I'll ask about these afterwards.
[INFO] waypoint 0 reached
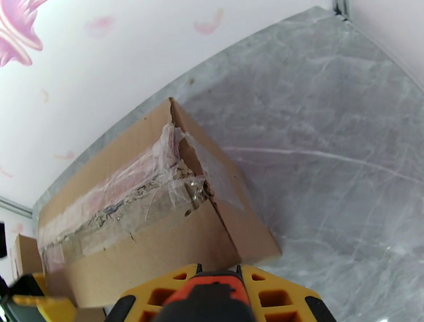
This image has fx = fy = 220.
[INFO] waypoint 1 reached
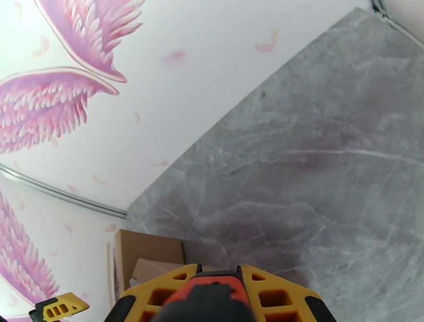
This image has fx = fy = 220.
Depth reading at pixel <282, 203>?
Depth: 36.9 cm.
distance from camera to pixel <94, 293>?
About 64.7 cm from the camera.
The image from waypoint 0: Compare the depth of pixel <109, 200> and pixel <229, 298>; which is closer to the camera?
Pixel <229, 298>, I think.
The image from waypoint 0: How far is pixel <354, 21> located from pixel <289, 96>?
Roughly 30.8 cm.
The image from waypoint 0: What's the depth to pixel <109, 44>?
That's 33.0 cm.
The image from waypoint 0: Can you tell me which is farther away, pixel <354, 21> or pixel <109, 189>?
That would be pixel <354, 21>.
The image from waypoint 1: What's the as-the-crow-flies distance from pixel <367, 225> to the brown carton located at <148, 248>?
It's about 43.4 cm.
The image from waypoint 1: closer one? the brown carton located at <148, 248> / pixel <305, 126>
It's pixel <305, 126>.
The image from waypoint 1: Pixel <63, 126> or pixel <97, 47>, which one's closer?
I'd say pixel <97, 47>.
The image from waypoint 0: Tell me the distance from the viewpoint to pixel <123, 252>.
13.4 cm, roughly.
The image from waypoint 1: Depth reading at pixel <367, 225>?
It's about 24.3 cm away.
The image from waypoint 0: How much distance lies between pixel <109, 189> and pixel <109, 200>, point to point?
Roughly 1.0 cm.
